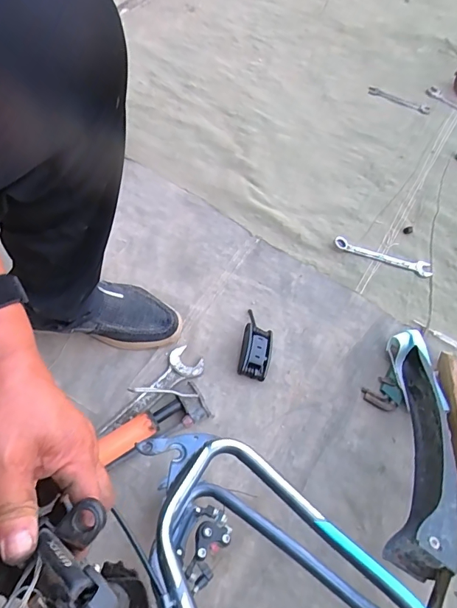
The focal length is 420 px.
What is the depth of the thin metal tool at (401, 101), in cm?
99.4
